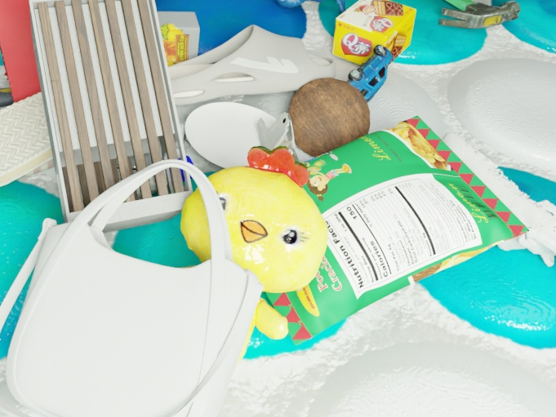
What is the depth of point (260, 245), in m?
0.625
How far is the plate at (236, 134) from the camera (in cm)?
89.5
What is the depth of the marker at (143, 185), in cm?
81.9
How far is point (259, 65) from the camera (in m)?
0.928
